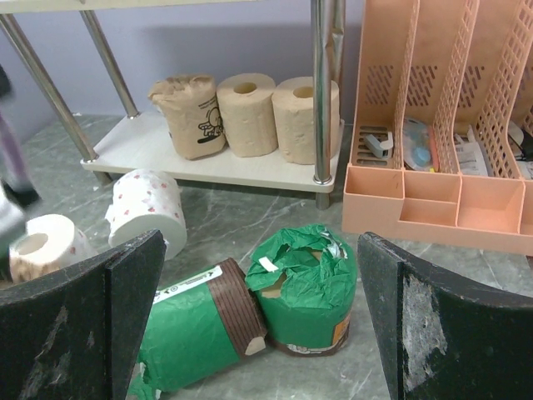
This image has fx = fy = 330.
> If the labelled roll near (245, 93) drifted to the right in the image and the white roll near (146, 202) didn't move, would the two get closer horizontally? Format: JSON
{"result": "no"}
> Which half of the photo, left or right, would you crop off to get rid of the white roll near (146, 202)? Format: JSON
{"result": "left"}
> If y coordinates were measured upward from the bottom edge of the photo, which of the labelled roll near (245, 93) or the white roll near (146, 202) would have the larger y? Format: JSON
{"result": "the labelled roll"}
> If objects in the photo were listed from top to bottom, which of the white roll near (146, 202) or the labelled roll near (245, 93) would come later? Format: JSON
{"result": "the white roll"}
